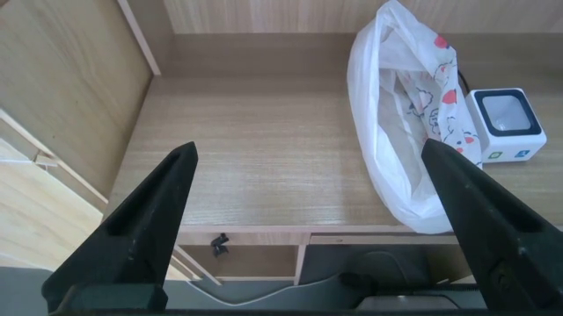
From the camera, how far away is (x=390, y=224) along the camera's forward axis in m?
0.433

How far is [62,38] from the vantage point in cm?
37.1

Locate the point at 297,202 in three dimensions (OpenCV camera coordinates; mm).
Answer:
(24, 57, 442)

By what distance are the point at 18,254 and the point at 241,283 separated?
0.644 m

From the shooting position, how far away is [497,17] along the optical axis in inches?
25.34

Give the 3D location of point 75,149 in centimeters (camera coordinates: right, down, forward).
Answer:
(-29.5, -2.3, 40.7)

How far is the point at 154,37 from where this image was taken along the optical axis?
1.843 ft

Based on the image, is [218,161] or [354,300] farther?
[354,300]

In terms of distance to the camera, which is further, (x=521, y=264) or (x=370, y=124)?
(x=370, y=124)

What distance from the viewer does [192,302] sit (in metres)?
1.009

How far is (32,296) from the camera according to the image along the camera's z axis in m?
1.063

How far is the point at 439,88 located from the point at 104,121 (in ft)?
1.820

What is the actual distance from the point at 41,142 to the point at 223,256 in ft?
2.386

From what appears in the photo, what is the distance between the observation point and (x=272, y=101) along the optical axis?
555 millimetres

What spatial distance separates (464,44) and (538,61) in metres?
0.157

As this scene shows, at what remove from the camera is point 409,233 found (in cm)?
47.1

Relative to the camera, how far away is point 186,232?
43.4 centimetres

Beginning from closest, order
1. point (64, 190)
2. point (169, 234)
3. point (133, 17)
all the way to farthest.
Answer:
point (169, 234)
point (64, 190)
point (133, 17)

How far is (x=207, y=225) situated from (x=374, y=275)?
0.851 meters

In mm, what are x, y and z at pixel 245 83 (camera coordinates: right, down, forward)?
(-73, -165, 581)

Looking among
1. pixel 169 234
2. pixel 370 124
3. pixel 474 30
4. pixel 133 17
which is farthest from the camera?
pixel 474 30

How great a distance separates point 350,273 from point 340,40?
813 millimetres

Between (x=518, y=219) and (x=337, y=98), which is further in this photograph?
(x=337, y=98)
